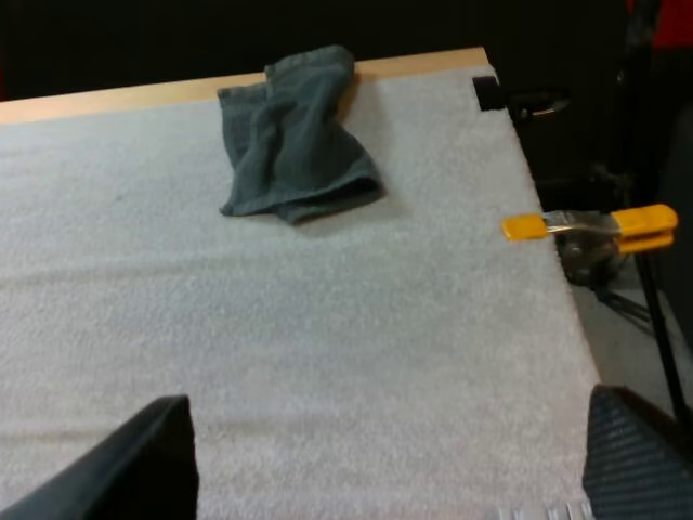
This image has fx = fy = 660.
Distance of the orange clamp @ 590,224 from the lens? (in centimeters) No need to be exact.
57 cm.
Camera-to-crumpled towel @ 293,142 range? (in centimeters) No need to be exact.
65 cm.
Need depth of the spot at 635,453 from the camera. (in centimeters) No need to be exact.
10 cm.
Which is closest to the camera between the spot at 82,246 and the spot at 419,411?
The spot at 419,411.
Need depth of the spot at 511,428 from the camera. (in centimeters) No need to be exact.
44 cm.
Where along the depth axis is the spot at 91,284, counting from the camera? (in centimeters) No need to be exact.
57 cm.
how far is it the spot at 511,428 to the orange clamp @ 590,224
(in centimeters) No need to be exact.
22 cm.
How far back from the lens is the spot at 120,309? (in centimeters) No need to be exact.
55 cm.
